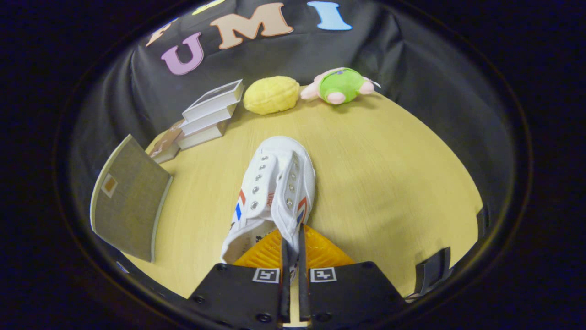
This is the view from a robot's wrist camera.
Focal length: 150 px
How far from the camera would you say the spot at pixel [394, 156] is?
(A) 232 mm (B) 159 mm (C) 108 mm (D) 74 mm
(A) 232 mm
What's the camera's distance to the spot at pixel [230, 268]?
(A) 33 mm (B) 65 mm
(B) 65 mm
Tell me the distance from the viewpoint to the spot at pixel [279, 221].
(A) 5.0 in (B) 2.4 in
(A) 5.0 in
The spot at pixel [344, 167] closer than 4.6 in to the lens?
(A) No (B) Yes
(A) No
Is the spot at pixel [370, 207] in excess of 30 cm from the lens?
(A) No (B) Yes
(A) No
